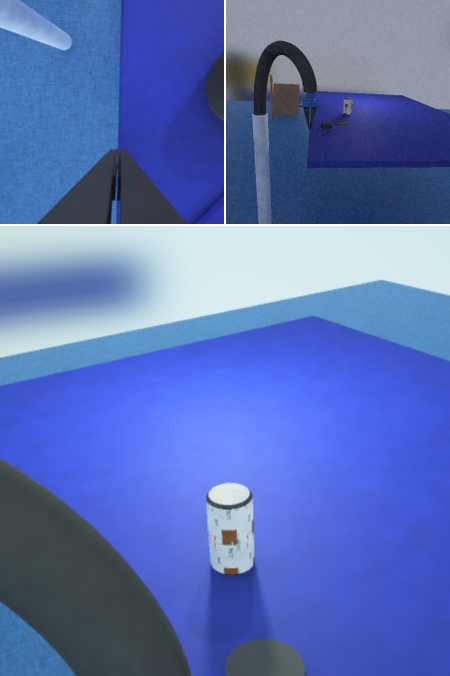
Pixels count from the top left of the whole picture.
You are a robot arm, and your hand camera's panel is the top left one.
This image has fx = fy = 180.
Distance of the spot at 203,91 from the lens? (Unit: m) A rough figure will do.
0.13 metres
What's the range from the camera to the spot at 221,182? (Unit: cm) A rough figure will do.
14 centimetres
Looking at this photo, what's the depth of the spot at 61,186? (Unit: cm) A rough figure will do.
122 centimetres
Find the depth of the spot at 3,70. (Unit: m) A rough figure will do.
1.07 metres
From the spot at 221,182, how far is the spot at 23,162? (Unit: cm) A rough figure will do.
126 centimetres
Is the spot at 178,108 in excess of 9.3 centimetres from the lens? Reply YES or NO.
YES
